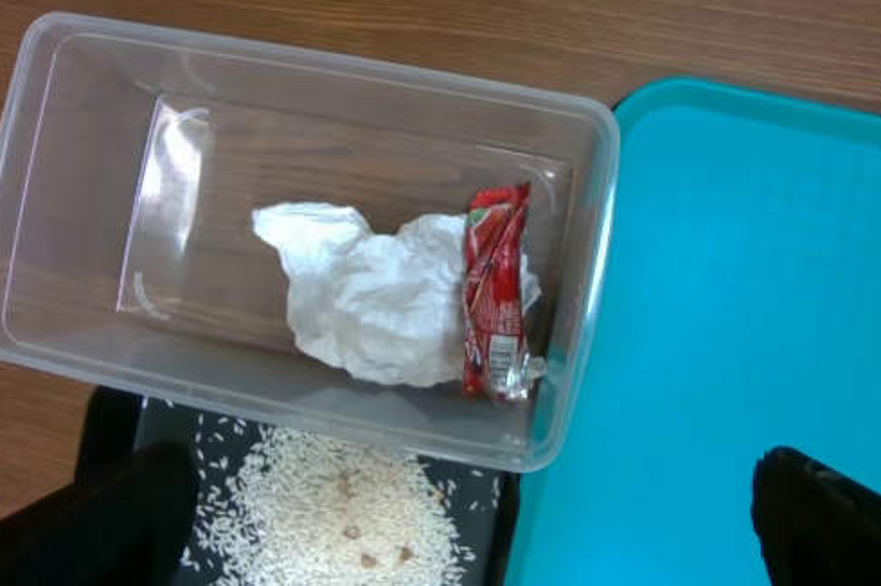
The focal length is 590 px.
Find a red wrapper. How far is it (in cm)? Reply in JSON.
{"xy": [498, 207], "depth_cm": 36.0}
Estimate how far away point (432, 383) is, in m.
0.352
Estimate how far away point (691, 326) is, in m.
0.372
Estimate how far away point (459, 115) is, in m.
0.338
